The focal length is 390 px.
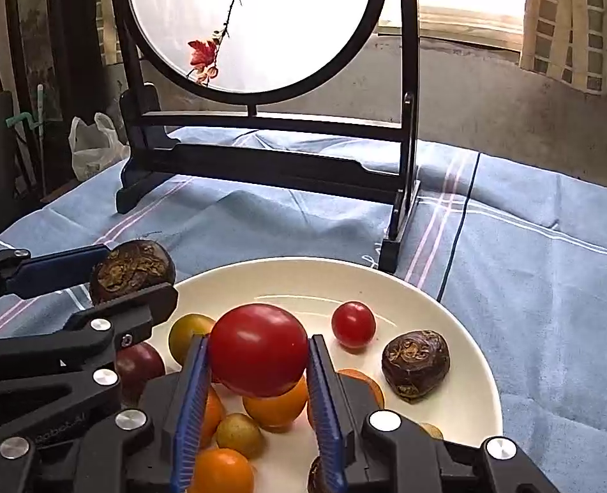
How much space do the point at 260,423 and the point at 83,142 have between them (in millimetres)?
1258

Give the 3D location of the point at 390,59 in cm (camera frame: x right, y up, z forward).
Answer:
(24.0, 49.0, 94.2)

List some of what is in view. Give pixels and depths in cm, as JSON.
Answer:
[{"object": "plate", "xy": [459, 414], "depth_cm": 20.7}, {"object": "red tomato", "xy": [258, 350], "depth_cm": 10.5}]

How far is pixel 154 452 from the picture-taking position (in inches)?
2.70

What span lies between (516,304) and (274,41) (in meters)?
0.33

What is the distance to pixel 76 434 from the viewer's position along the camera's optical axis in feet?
0.27

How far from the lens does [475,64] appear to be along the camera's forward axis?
85.0cm

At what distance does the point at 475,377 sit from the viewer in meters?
0.21

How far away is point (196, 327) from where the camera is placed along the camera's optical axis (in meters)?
0.24

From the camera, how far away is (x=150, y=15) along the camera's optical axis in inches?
14.34

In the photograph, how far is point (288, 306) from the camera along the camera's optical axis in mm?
297

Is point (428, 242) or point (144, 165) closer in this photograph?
point (428, 242)

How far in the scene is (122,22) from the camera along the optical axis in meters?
0.39

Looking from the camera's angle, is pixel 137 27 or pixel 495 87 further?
pixel 495 87

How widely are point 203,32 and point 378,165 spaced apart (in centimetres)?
27.3

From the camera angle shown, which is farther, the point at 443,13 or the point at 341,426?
the point at 443,13

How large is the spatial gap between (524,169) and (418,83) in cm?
28.6

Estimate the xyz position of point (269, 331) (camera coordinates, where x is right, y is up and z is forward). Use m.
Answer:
(-0.009, -0.024, 0.109)
